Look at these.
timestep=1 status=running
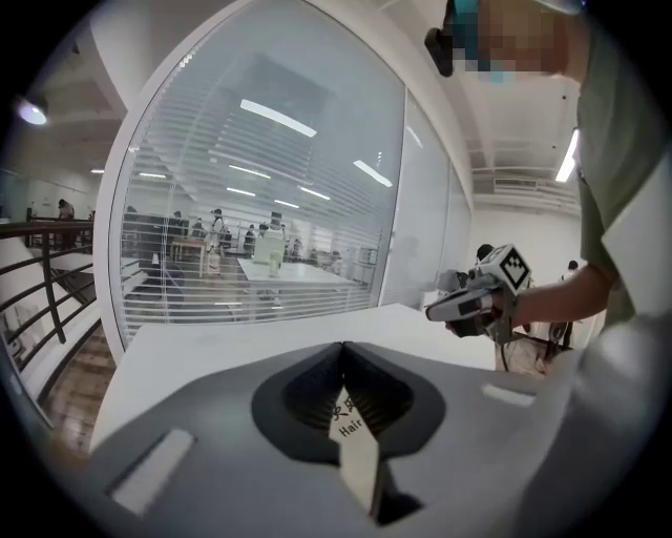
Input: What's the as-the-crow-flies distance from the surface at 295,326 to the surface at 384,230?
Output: 61.2 centimeters
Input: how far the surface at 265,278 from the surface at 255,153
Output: 37.8 centimeters
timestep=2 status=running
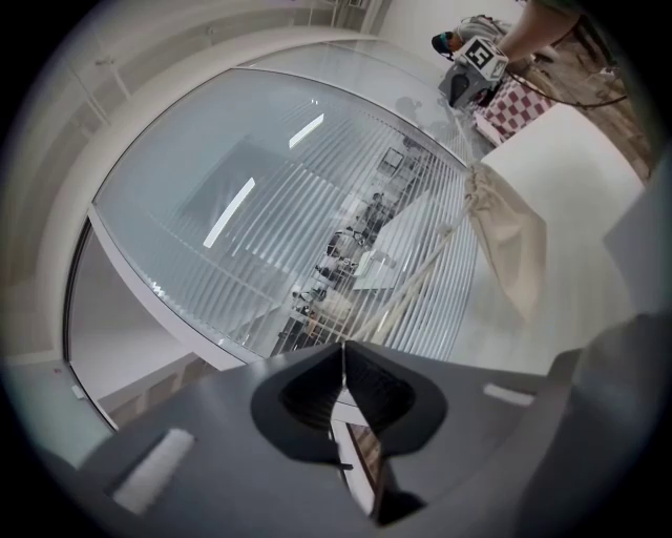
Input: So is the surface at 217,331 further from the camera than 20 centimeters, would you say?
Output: Yes
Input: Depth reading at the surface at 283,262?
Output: 38.2 centimeters
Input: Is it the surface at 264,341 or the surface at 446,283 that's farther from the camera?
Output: The surface at 446,283
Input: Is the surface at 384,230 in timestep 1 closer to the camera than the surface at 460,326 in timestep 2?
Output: No
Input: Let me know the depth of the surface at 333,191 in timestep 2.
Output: 44.1 centimeters
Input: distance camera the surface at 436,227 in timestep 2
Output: 48.8 centimeters
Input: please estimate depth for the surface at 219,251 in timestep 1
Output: 36.5 centimeters
